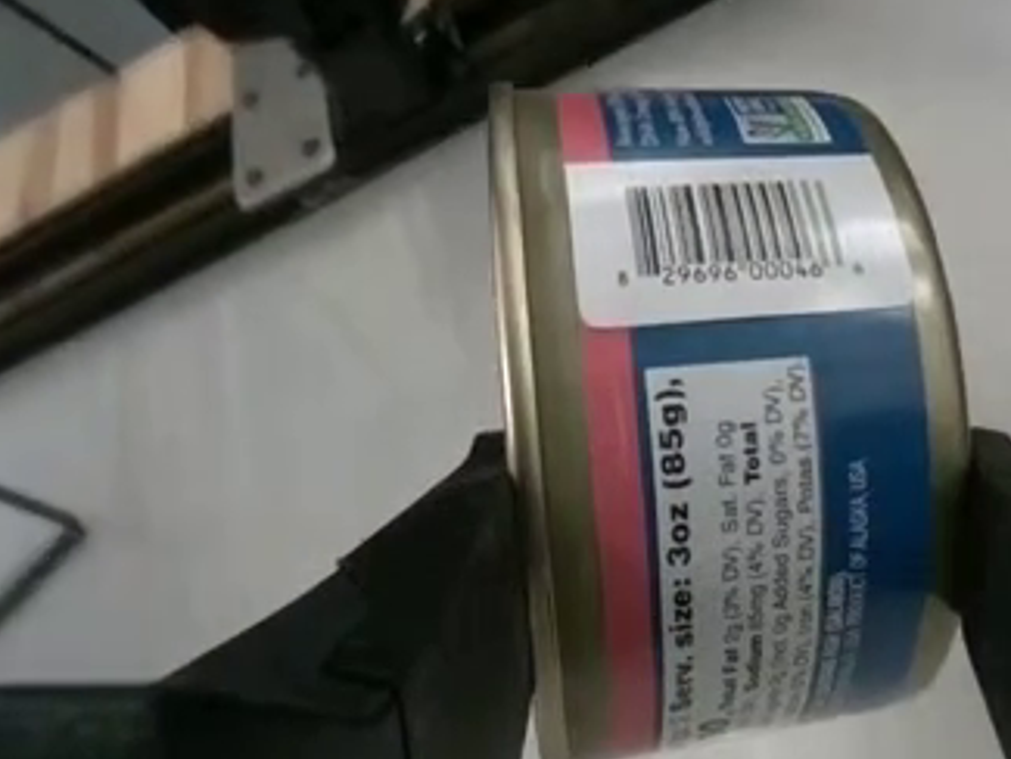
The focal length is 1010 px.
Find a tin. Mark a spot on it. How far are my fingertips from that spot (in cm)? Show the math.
Where the fingertips would meet: pixel (741, 491), depth ≈ 11.0 cm
Tin: pixel (732, 365), depth ≈ 8.8 cm
Forward = object depth − fingertip depth = 8.8 − 11.0 = -2.2 cm
Right of the fingertips ≈ -0.3 cm
Down from the fingertips ≈ -1.5 cm
Distance = √(forward² + right² + down²) = √((-2.2)² + (-0.3)² + (-1.5)²) = 2.7 cm
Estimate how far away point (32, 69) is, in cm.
225.6
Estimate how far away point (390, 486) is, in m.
0.353
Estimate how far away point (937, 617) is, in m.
0.098
